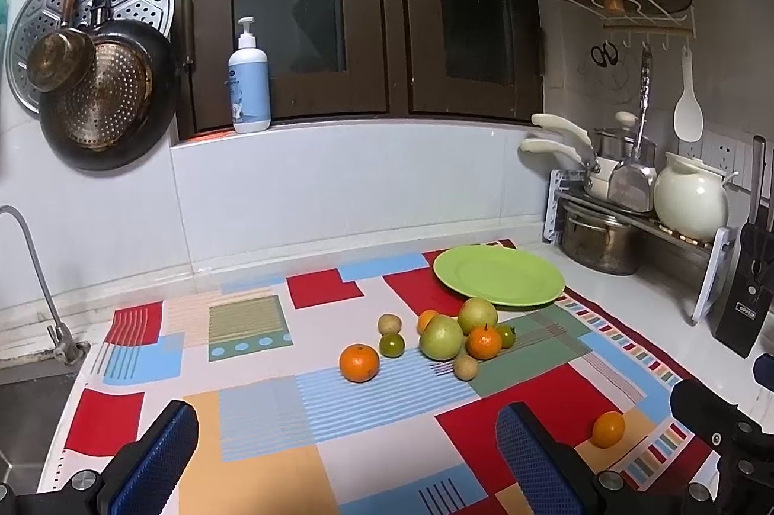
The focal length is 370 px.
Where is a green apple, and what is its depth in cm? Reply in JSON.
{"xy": [441, 340], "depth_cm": 37.9}
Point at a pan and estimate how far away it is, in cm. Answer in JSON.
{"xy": [102, 124], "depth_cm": 36.7}
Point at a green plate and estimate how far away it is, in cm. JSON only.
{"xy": [501, 276], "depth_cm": 57.1}
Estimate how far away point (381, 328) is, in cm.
44.3
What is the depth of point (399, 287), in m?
0.563
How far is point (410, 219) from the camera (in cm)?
63.0
